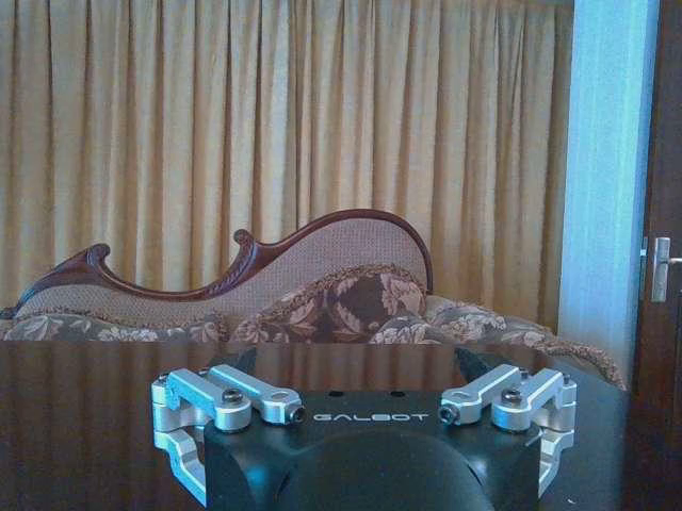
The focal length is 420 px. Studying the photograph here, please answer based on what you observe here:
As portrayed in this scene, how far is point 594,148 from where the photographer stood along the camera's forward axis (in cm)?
183.1

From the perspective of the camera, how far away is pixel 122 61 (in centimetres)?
209.1

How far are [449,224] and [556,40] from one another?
1251 mm

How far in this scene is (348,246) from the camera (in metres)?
1.704

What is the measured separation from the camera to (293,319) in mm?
1454

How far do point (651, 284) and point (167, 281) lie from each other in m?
2.142

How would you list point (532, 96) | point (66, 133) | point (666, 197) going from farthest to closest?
point (532, 96)
point (66, 133)
point (666, 197)

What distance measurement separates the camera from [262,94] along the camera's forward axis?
2178mm

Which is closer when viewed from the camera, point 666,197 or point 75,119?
point 666,197

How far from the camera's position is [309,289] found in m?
1.496

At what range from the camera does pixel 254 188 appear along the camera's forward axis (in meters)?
2.192

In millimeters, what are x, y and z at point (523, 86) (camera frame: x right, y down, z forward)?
(1095, -1006, 2424)

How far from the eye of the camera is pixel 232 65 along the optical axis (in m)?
2.160

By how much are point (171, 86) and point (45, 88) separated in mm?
603

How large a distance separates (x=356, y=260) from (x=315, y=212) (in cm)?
66.8

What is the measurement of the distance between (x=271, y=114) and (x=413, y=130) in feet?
2.603

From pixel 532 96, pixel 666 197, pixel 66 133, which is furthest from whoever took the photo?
pixel 532 96

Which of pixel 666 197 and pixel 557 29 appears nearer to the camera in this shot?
pixel 666 197

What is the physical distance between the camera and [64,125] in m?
2.074

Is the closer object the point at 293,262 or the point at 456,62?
the point at 293,262

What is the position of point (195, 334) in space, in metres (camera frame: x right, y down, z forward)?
(-0.500, 0.272, 1.477)

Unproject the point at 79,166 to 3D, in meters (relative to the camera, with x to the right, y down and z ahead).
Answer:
(-1.299, -0.465, 2.093)

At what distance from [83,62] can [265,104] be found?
922 mm
